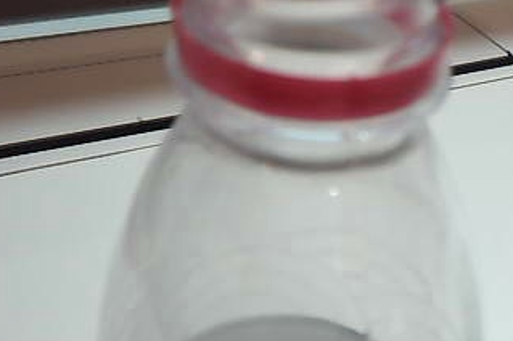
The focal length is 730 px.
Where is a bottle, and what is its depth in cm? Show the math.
Location: (291, 282)
Endpoints: (124, 233), (455, 233)
Span in the image = 455 − 124 = 331 px
Actual span ≈ 17.3 cm
Depth = focal length × actual span / span in the image = 730 × 17.3 / 331 = 38.2 cm
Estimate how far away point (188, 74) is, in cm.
49.8
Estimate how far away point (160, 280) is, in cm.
34.6
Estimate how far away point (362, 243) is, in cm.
37.9
